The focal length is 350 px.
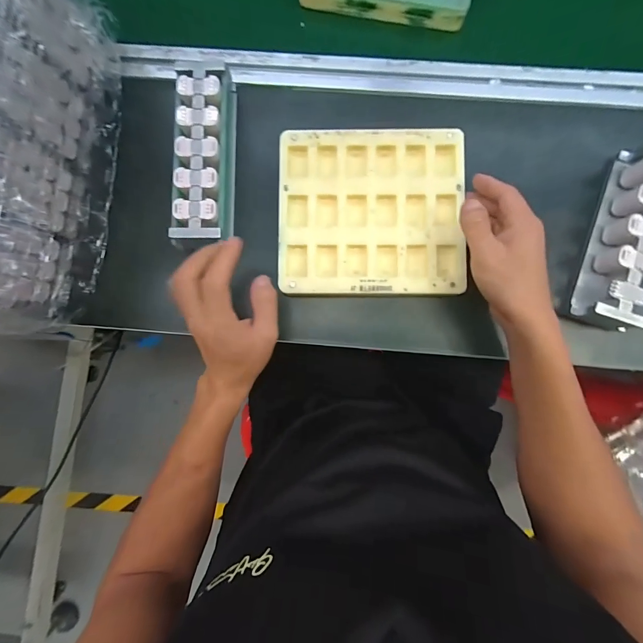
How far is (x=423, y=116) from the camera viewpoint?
0.416 meters

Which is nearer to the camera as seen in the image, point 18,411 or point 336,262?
point 336,262

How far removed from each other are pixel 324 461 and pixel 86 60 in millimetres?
486

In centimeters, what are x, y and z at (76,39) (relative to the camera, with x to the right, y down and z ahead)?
(-24.4, -28.1, 34.8)

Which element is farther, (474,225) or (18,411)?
(18,411)

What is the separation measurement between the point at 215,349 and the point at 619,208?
0.446 m

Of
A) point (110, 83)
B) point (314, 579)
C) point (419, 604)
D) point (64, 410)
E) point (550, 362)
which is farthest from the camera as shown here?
point (64, 410)

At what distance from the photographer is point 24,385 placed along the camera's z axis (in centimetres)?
131.4

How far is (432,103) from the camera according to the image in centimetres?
41.0

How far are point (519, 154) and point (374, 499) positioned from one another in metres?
0.416

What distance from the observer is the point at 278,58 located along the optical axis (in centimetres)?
41.5

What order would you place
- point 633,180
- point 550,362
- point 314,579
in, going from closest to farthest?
point 314,579 → point 550,362 → point 633,180

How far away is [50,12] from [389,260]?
39.0 cm

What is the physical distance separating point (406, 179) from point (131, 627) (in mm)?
464

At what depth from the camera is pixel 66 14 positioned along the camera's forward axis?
1.096ft

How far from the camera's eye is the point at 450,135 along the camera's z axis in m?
0.378

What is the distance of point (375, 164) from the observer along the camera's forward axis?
379 millimetres

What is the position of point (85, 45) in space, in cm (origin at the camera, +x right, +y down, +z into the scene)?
(-24.3, -28.5, 36.0)

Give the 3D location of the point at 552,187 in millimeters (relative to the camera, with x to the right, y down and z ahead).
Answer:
(272, -157, 410)

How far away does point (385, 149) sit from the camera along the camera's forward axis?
1.250 feet

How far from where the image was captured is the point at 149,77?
0.418 m

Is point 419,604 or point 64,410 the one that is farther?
point 64,410

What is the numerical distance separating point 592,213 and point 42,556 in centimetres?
144.3
